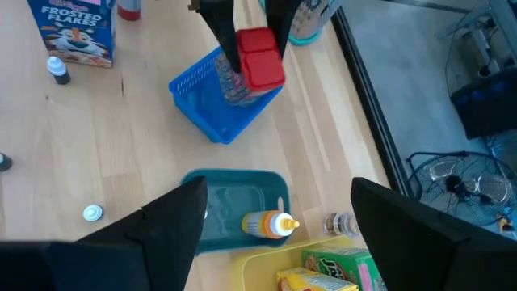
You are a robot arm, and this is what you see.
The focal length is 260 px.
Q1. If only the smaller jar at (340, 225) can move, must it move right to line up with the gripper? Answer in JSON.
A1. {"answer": false}

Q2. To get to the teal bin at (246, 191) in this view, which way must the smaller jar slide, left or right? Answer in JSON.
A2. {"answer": "left"}

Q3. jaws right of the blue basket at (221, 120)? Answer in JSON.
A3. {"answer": true}

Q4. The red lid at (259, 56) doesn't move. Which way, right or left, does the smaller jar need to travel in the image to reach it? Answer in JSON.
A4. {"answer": "left"}

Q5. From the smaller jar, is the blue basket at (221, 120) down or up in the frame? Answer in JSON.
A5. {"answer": "up"}

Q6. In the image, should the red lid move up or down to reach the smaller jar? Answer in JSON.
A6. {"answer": "down"}

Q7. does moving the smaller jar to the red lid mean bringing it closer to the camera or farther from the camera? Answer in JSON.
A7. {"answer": "closer"}

